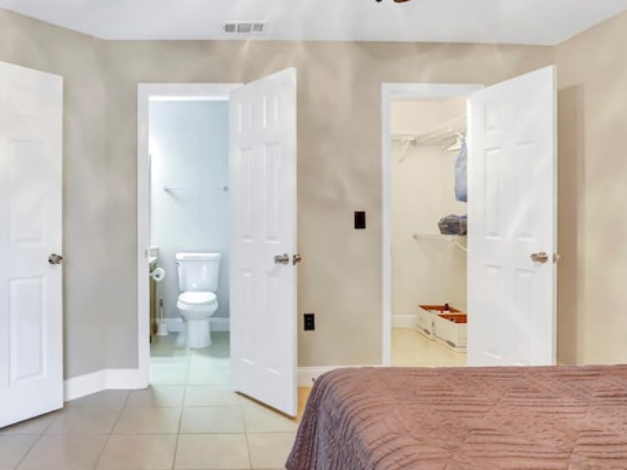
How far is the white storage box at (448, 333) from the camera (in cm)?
435.2
